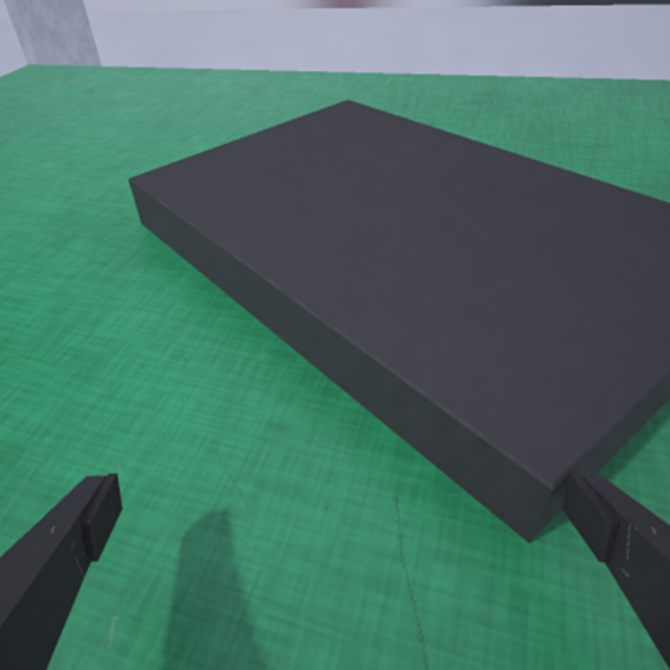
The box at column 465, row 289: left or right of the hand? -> To reach the box, the hand has to go right.
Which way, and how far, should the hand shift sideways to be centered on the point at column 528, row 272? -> Seen from the wrist camera, the point at column 528, row 272 is offset from the fingertips by 6.8 cm right.
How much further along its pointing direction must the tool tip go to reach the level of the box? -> For the fingertips to be even with the box, the arm must advance 6.8 cm.
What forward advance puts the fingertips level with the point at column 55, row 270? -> Along the tool axis, the point at column 55, row 270 sits beyond the tool tip by 14.4 cm.
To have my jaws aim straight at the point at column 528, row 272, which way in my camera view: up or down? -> From the wrist cam's viewpoint, getting the tool on the point at column 528, row 272 means going up.
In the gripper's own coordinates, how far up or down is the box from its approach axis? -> In the gripper's frame, the box sits relative to its pointing line, up or down, at 2.9 cm up.
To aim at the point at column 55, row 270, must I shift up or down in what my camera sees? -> Judging by the wrist camera, the tool tip reaches alignment with the point at column 55, row 270 by moving up.
